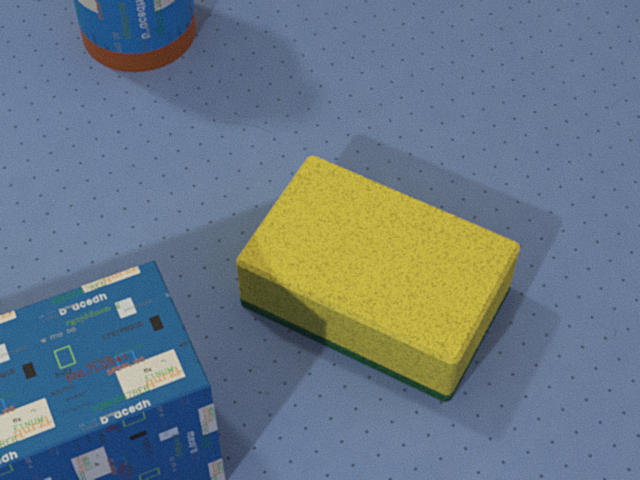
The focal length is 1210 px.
Question: Please tell me the depth of the sponge at column 377, row 276 as seen from the camera. Report lengths in cm. Digits only.
Answer: 54.3

Question: Please tell me the depth of pixel column 175, row 455 as seen from the camera. Report lengths in cm. Digits only.
Answer: 48.7

Question: Please tell me the depth of pixel column 151, row 359 as seen from the camera. Report lengths in cm. Digits only.
Answer: 45.9

Question: Please tell me the depth of pixel column 59, row 370 as seen from the camera. Report lengths in cm. Digits only.
Answer: 45.6

Question: Please tell me the depth of pixel column 184, row 299 as seen from the camera. Report lengths in cm. Digits only.
Answer: 58.2

